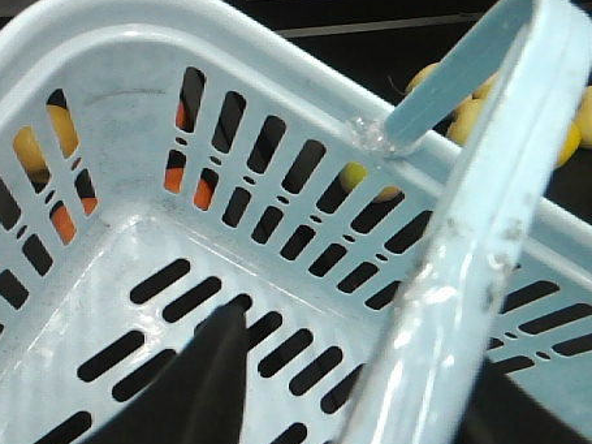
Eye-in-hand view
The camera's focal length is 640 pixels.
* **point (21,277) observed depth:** 0.286 m
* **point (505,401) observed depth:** 0.083 m
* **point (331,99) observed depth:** 0.218 m
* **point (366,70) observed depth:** 0.925 m
